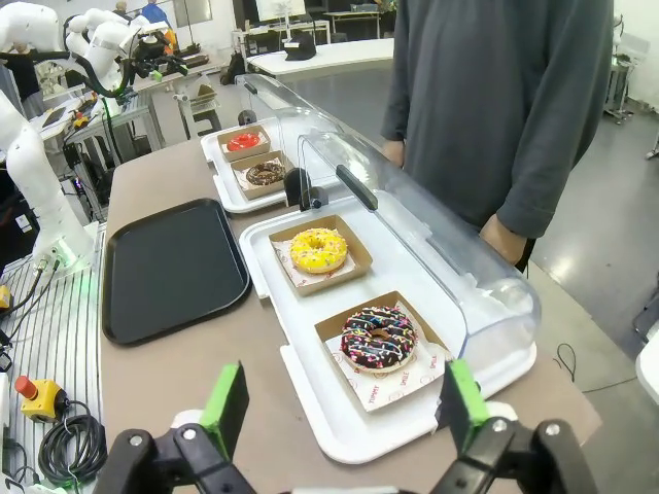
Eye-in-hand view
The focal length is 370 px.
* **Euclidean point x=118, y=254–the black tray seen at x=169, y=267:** 14.9 cm
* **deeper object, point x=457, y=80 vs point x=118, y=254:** Point x=118, y=254
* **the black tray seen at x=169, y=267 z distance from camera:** 63.5 cm
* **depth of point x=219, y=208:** 74.8 cm
